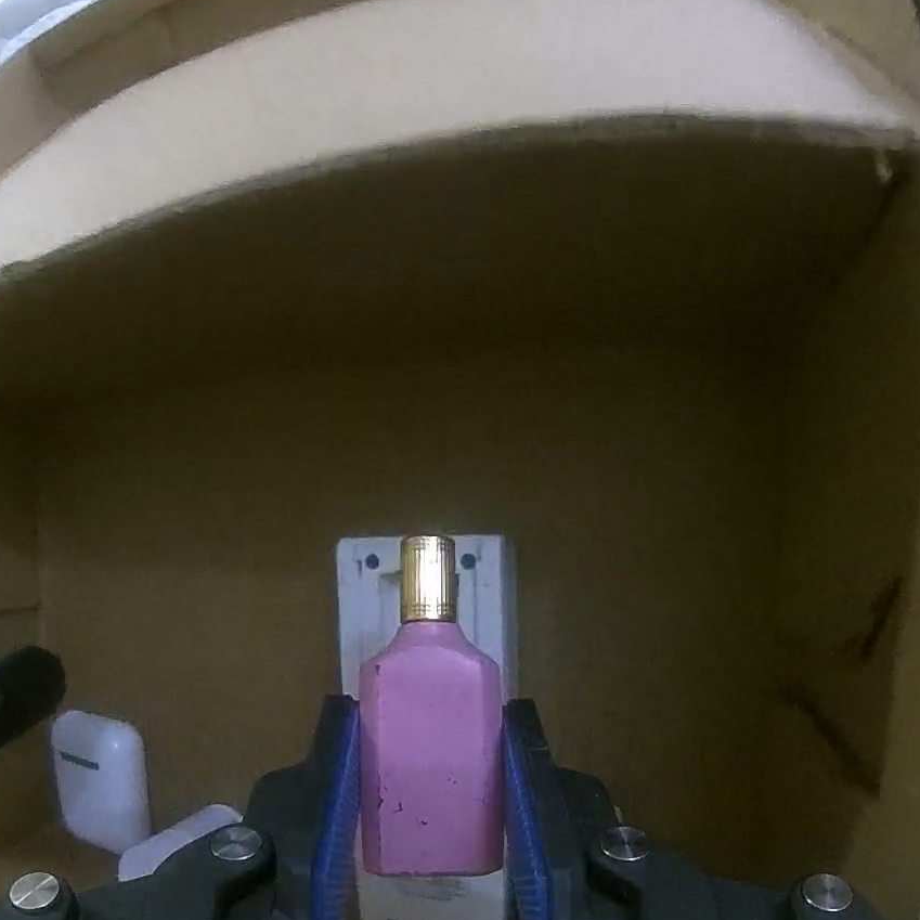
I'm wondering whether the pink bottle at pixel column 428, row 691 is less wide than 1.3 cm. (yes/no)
no
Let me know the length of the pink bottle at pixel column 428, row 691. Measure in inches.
2.3 in
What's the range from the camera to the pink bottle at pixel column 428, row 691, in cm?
10.8 cm
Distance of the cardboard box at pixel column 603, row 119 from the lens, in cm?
7.1 cm
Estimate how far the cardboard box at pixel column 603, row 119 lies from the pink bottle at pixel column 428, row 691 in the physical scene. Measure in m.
0.090 m
